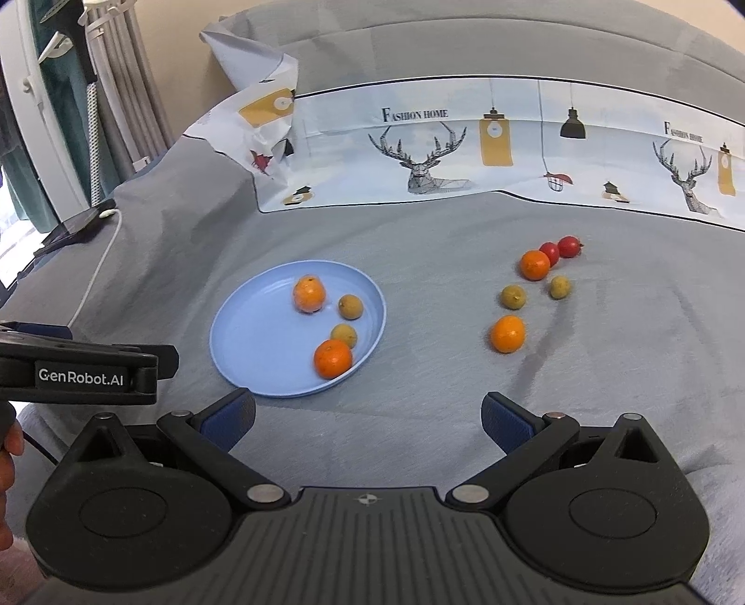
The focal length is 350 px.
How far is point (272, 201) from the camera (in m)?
0.624
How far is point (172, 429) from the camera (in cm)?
7.8
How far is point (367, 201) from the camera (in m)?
0.574
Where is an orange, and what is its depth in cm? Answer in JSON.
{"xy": [508, 334], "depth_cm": 31.9}
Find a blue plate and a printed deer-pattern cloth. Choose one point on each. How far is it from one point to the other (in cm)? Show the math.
Blue plate: pixel (252, 345), depth ≈ 36.8 cm
Printed deer-pattern cloth: pixel (466, 149), depth ≈ 60.9 cm
Gap across the image ≈ 47.1 cm
Depth gap = 60.9 − 36.8 = 24.1 cm
Distance = √(gap across the image² + depth gap²) = √(47.1² + 24.1²) = 52.9 cm
